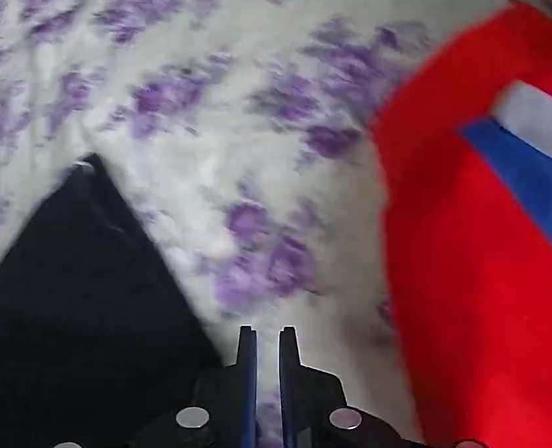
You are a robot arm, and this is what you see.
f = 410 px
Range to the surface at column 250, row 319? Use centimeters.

Around 14.8 centimeters.

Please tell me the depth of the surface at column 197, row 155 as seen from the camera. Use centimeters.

Around 17.6 centimeters.

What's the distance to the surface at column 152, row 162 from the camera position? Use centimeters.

Around 18.3 centimeters.

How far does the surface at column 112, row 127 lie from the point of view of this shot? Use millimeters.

Around 199 millimeters.

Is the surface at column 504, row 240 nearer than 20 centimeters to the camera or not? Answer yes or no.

Yes.

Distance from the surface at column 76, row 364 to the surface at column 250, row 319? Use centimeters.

Around 7.3 centimeters.

